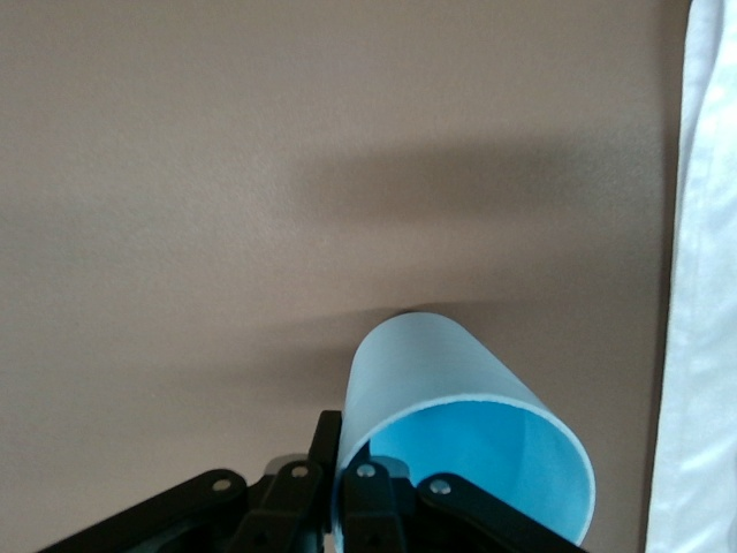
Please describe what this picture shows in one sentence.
The picture shows a black gripper holding a tilted light blue cup above a plain brownish surface, with a white fabric-like material along the right edge.

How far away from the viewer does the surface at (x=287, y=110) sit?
18.9 centimetres

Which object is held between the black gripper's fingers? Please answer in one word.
Cup

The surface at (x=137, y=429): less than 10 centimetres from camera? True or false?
false

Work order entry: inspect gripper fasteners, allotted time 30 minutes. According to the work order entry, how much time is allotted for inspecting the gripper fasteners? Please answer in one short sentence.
The allotted time is 30 minutes.

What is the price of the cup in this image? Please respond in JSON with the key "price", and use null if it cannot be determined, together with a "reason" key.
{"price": null, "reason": "The price cannot be determined from the photograph."}

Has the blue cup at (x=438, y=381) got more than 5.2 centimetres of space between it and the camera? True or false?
true

